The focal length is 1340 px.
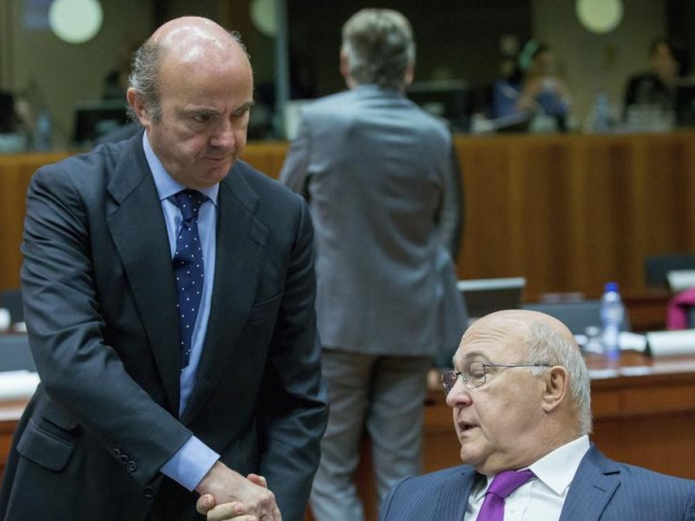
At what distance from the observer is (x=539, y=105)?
30.7 ft

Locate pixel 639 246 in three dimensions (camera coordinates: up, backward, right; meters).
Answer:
(0.08, -8.20, 1.77)

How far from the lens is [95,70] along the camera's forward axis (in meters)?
11.5

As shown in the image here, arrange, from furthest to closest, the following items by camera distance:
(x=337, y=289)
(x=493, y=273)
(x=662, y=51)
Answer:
(x=662, y=51) > (x=493, y=273) > (x=337, y=289)

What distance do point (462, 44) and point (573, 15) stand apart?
43.5 inches

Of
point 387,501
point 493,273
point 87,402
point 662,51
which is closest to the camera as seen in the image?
point 87,402

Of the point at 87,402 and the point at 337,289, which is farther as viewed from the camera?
the point at 337,289

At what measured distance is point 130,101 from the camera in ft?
7.48

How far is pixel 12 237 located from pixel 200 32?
17.9 feet

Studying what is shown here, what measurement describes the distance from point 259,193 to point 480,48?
10807 mm

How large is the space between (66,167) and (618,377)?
2532 mm

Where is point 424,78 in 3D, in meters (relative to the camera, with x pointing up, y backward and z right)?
(1.74, -12.83, 0.73)

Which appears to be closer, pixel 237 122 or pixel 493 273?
pixel 237 122

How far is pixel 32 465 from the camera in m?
2.29

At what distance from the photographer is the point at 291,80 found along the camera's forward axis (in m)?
8.95

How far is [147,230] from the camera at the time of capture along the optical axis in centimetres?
228

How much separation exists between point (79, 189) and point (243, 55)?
1.19 ft

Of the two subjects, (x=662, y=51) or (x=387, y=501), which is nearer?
(x=387, y=501)

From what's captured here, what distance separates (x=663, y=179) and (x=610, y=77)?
15.3 feet

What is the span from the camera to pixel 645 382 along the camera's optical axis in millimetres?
4392

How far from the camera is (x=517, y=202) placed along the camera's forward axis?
26.2ft

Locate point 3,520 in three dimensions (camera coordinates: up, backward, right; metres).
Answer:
(-0.46, -2.37, -0.61)

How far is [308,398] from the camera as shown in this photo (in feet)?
8.11
